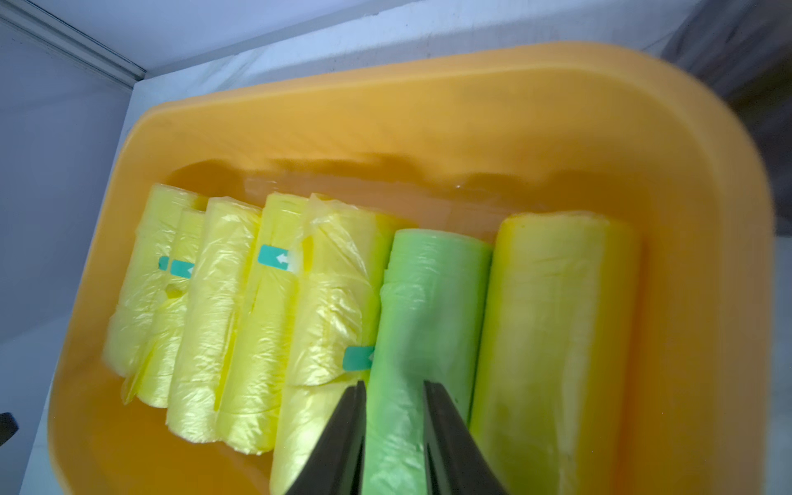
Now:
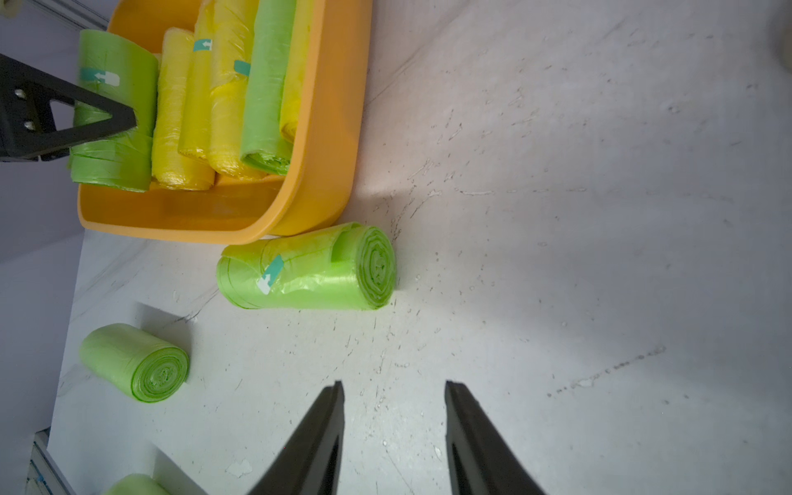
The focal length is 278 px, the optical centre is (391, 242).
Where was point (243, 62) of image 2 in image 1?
[357, 349]
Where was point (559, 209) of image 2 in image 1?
out of view
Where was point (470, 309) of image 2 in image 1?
out of view
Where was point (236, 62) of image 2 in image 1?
[348, 350]
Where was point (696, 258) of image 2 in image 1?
out of view
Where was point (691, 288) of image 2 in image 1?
out of view
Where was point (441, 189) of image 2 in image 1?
out of view
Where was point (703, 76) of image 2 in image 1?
out of view
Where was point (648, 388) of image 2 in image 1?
out of view
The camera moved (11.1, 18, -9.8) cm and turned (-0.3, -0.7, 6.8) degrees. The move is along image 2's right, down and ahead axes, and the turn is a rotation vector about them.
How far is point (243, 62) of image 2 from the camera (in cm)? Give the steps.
Match in image 1: (357, 349)
Lens distortion: small, but non-square pixels can throw off triangulation
Depth ≈ 22.3 cm
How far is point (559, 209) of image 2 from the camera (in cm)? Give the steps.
Match in image 1: out of view, so can't triangulate
Depth ≈ 15.0 cm
